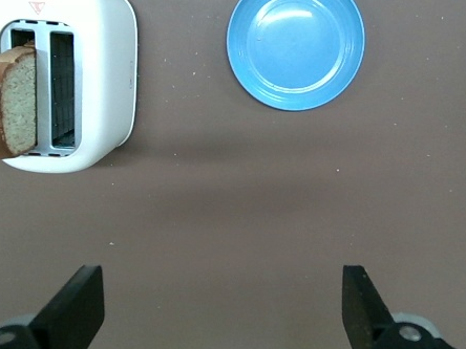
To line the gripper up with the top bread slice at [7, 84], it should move 22 centimetres left and 8 centimetres up.
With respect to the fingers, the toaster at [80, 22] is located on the left.
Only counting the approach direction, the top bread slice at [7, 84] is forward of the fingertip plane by 23 centimetres.
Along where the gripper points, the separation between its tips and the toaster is 28 centimetres.
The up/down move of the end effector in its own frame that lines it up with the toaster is 14 centimetres up.
